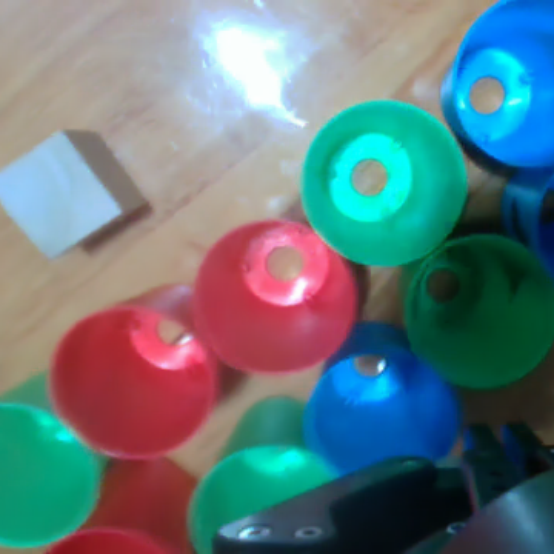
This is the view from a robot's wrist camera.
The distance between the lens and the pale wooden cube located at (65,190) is 35 cm.
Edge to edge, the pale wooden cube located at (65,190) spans 6 cm.
